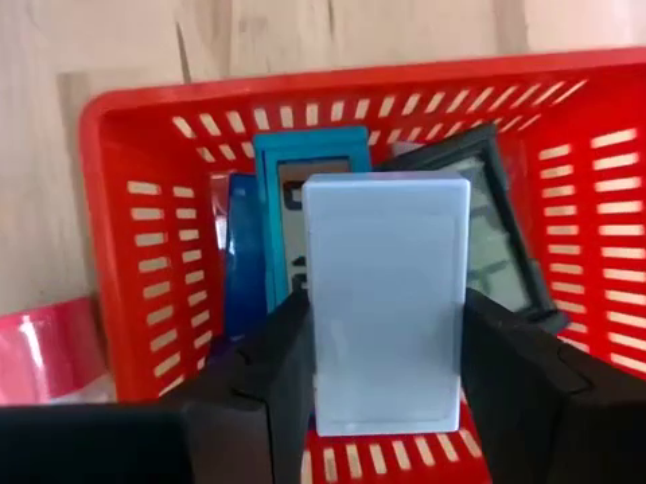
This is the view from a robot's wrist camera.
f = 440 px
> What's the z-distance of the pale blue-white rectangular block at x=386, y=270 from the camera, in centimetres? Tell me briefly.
The pale blue-white rectangular block at x=386, y=270 sits 9 centimetres from the camera.
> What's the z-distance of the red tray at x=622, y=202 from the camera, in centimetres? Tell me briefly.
The red tray at x=622, y=202 sits 13 centimetres from the camera.
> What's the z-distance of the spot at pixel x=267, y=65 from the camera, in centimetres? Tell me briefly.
The spot at pixel x=267, y=65 sits 16 centimetres from the camera.
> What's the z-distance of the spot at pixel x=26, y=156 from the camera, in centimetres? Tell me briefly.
The spot at pixel x=26, y=156 sits 16 centimetres from the camera.
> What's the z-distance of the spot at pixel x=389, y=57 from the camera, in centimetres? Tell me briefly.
The spot at pixel x=389, y=57 sits 16 centimetres from the camera.
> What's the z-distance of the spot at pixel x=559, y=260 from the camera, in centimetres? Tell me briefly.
The spot at pixel x=559, y=260 sits 15 centimetres from the camera.
